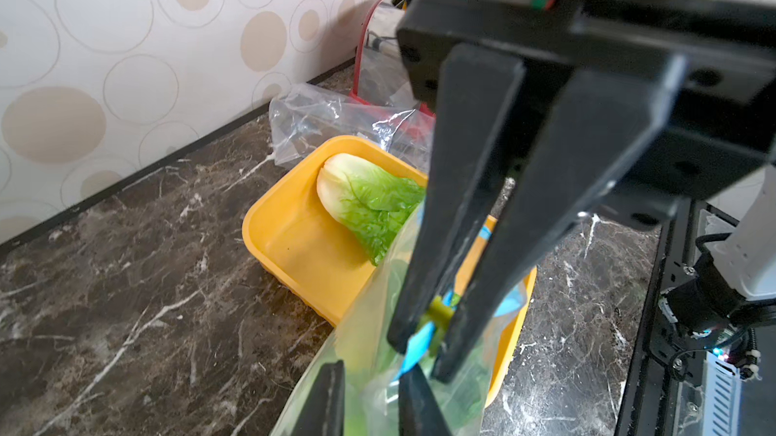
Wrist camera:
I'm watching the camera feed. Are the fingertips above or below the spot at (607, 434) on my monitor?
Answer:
Above.
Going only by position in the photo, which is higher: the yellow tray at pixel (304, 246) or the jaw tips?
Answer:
The yellow tray at pixel (304, 246).
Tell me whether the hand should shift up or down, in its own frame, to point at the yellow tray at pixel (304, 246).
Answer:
Down.
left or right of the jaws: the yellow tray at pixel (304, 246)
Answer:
Left.
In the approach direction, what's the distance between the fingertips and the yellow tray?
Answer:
Approximately 32.9 centimeters.
